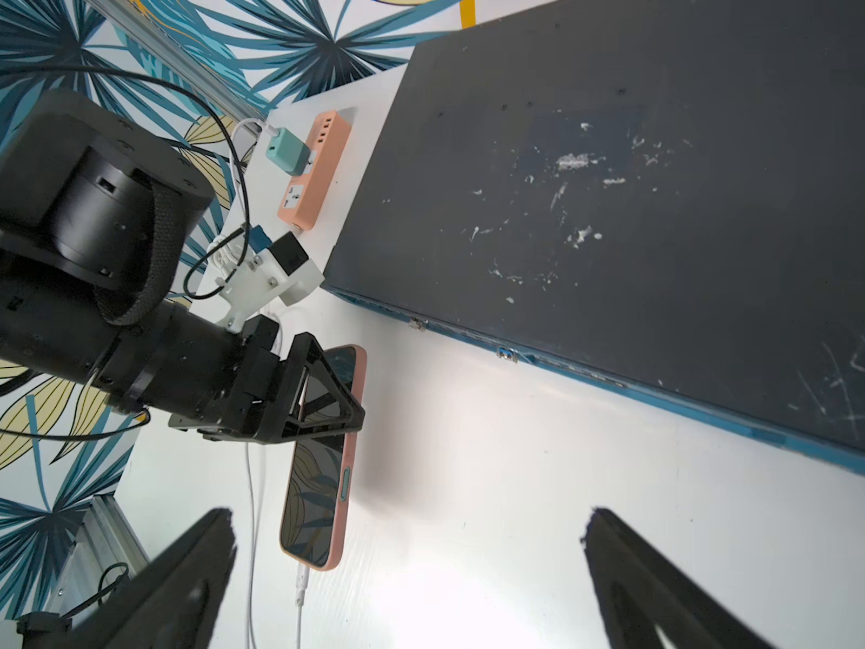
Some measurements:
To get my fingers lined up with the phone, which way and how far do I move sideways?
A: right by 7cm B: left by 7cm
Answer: B
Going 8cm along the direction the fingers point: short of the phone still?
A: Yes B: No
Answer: A
